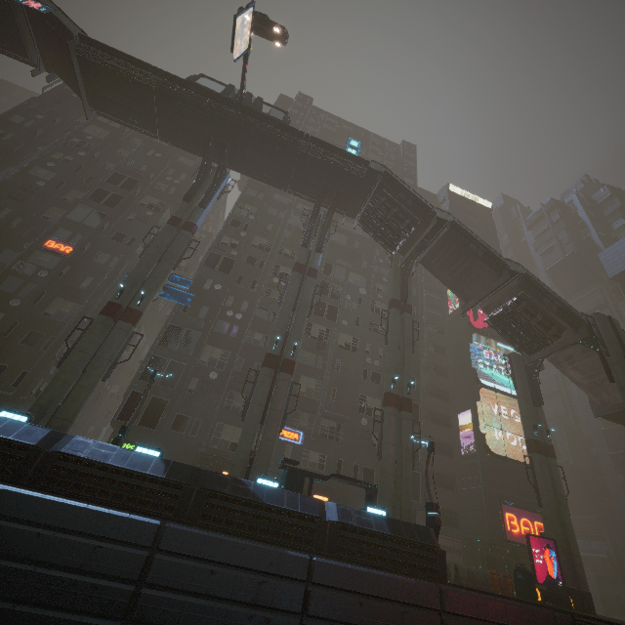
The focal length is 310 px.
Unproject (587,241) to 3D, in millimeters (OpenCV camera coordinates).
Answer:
(54458, -14026, 61906)

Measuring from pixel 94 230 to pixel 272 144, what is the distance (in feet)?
59.4

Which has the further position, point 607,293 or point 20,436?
point 607,293

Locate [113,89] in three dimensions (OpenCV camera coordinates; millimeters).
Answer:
(-15968, -17930, 25109)

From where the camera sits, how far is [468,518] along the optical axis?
92.5ft

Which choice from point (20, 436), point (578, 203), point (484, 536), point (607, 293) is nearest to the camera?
point (20, 436)

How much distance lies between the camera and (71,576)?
10367 mm

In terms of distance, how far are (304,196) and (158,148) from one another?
816 inches

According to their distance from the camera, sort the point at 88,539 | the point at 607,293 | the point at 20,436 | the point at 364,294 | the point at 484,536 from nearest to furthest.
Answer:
the point at 88,539 < the point at 20,436 < the point at 484,536 < the point at 364,294 < the point at 607,293

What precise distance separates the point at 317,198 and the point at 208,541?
25864 millimetres

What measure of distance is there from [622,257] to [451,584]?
173 ft

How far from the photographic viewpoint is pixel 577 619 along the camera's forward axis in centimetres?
1422

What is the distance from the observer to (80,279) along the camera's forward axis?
2738 centimetres

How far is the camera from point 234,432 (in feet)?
81.3

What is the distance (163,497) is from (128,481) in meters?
1.53

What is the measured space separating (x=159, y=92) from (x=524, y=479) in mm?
46448

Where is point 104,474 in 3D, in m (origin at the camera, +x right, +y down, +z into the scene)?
(-8.30, 6.43, 12.44)

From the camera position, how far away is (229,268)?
31.2m

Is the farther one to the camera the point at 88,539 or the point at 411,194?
the point at 411,194

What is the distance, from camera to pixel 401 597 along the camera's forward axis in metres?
12.9

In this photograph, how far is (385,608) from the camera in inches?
493

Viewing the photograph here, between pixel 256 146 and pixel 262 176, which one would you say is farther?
pixel 262 176

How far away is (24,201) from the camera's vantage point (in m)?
28.0
